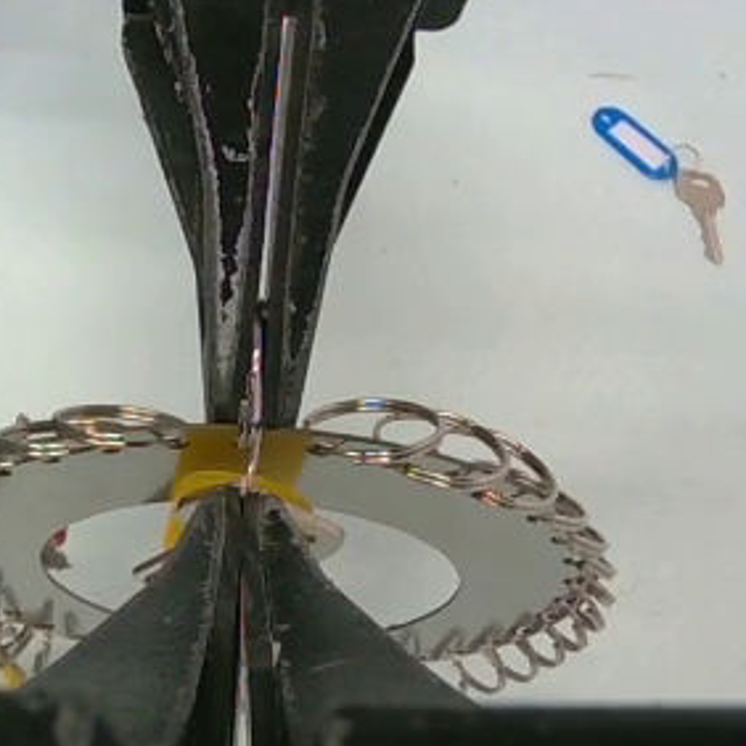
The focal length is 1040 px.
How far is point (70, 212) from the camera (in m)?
0.418
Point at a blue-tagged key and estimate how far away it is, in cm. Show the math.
Location: (628, 138)
Endpoints: (595, 112), (676, 176)
Apparent size = √((676 − 595)² + (176 − 112)²) = 103 px
True size ≈ 5.0 cm
Depth = focal length × true size / apparent size = 1040 × 5.0 / 103 = 50.5 cm
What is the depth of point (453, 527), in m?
0.192
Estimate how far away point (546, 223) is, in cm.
46.7
